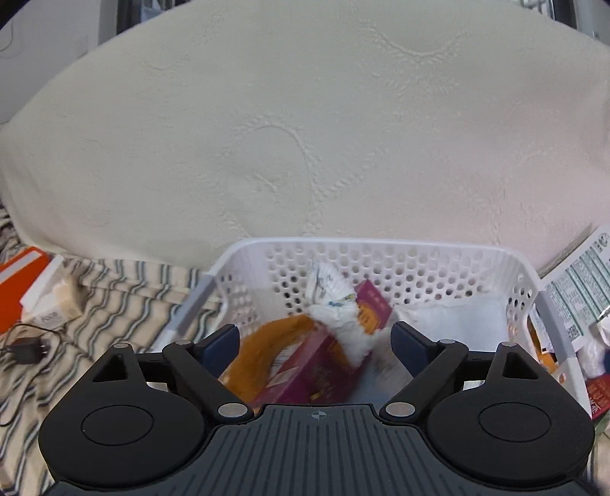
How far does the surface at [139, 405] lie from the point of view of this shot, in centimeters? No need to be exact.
5 cm
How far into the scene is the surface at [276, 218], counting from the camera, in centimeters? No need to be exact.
44 cm
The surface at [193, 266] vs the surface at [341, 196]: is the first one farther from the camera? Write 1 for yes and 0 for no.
1
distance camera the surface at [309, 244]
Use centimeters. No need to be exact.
31 cm
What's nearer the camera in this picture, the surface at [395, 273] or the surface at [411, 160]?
the surface at [395, 273]
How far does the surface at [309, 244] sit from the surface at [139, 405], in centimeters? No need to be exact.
26 cm
